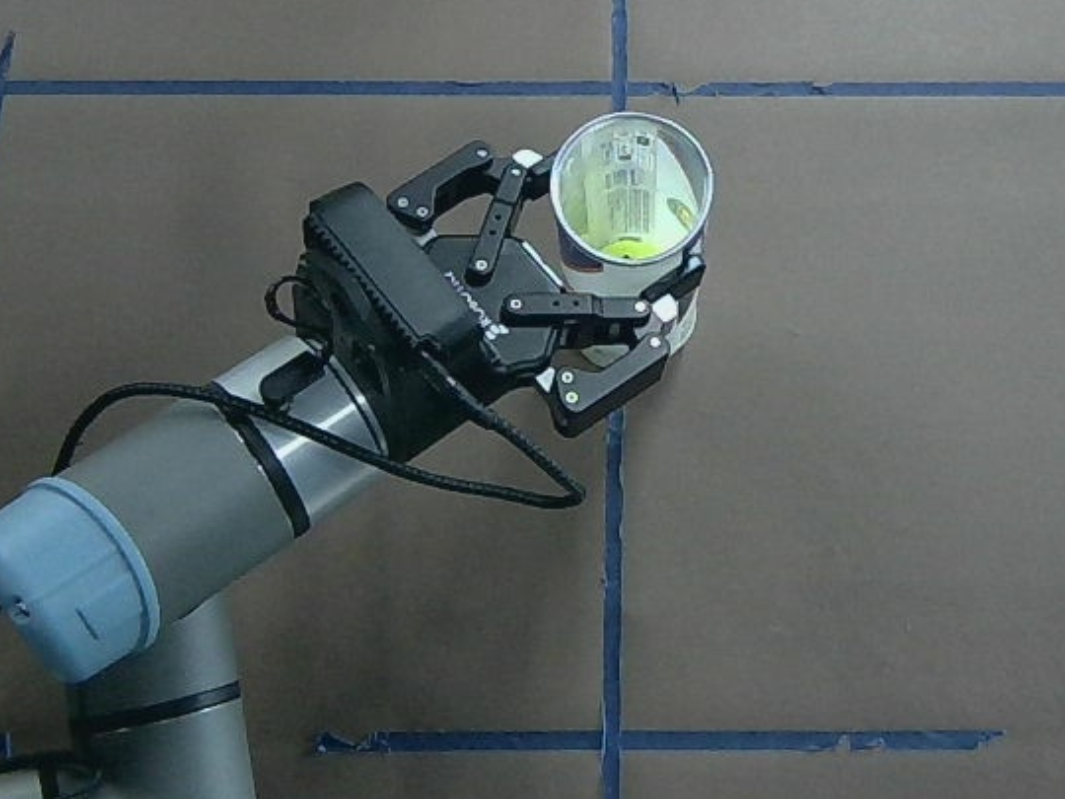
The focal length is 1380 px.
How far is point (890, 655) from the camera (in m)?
0.773
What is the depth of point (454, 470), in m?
0.816
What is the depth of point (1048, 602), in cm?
78.8
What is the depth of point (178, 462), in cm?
53.9
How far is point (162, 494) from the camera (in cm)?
53.2
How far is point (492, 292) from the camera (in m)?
0.629
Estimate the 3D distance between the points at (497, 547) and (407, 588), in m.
0.056
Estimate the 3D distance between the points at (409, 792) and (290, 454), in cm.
28.5
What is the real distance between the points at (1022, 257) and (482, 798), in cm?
45.0
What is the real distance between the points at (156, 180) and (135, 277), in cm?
6.3
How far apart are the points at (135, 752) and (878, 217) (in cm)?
51.2
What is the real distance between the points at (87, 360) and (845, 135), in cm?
48.8
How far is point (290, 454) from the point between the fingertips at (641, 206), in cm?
21.4
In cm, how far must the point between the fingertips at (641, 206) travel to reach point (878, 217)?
23.8
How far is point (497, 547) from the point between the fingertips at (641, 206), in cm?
23.9
